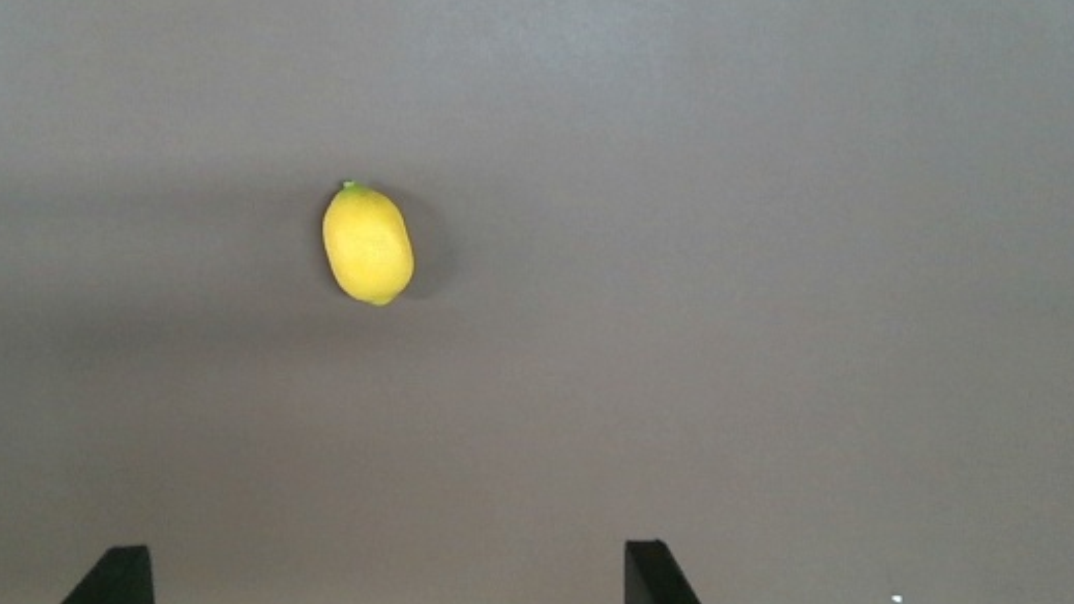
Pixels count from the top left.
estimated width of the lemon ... 6 centimetres
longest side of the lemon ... 9 centimetres
